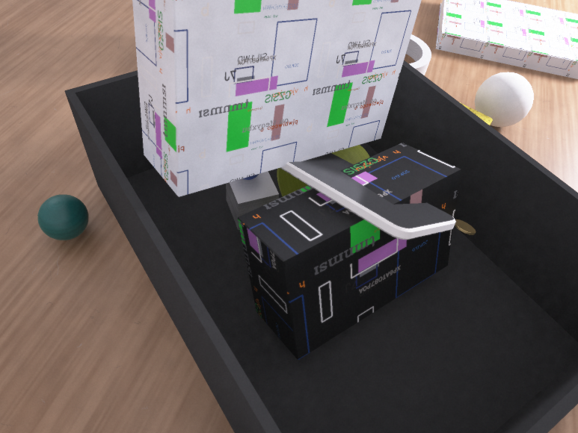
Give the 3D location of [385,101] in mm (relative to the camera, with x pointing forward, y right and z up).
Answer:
(402, 84, 100)

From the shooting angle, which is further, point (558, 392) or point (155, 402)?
point (155, 402)

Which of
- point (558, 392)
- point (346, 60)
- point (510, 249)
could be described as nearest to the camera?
point (558, 392)

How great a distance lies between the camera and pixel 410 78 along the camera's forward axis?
0.46 metres

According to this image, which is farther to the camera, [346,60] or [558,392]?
[346,60]

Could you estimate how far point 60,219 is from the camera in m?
0.41

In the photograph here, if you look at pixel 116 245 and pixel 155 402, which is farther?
pixel 116 245

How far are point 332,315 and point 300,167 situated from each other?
0.12 m

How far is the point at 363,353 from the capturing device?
39.0 cm

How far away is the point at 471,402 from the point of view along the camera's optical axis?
37.3cm

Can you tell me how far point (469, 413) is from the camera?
367mm

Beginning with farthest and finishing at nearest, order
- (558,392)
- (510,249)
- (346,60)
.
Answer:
(510,249)
(346,60)
(558,392)

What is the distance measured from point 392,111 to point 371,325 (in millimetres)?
230

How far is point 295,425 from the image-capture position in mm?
350

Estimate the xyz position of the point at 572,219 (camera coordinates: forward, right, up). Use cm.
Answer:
(37.1, 22.6, -0.2)

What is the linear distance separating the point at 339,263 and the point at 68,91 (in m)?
0.27

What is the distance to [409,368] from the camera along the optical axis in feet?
1.27

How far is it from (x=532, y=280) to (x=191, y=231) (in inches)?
12.78

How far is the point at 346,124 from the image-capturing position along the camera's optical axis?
1.274 feet

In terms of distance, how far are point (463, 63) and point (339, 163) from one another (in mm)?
398

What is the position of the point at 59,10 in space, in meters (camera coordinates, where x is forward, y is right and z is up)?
(0.685, -0.341, 0.308)

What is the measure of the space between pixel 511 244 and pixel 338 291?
192mm

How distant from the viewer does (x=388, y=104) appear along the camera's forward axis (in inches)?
16.04
